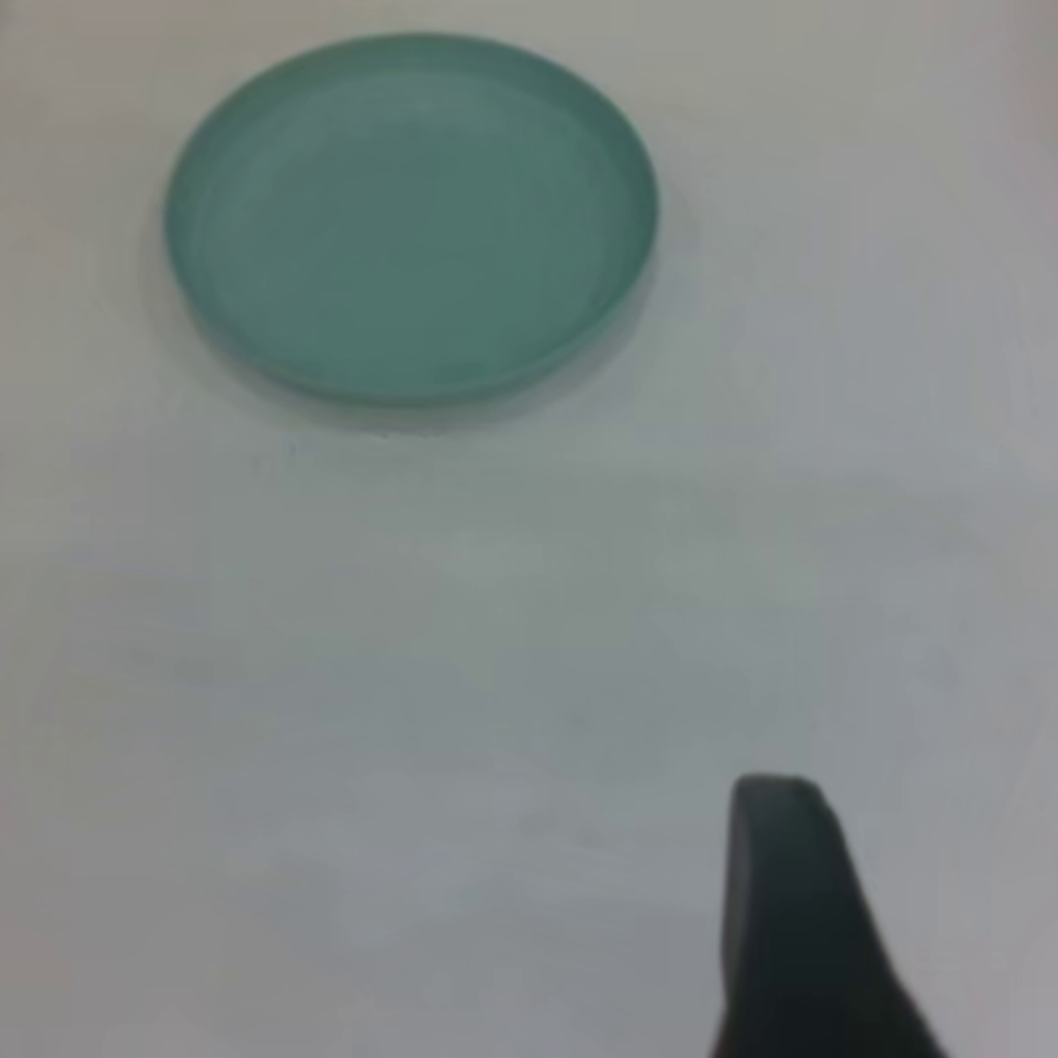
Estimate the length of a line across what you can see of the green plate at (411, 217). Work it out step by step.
Physical size ≈ 20.6 cm
Opposite edges: (164, 221), (657, 221)
Size in pixels = 657 − 164 = 493 px
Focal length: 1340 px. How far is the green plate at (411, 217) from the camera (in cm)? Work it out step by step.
Distance = focal length × physical size / size in pixels = 1340 × 20.6 / 493 = 56.0 cm
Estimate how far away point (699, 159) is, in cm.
59.8
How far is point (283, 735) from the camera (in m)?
0.460
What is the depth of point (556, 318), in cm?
54.6
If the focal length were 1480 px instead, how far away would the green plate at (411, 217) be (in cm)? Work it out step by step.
Distance = focal length × physical size / size in pixels = 1480 × 20.6 / 493 = 61.8 cm
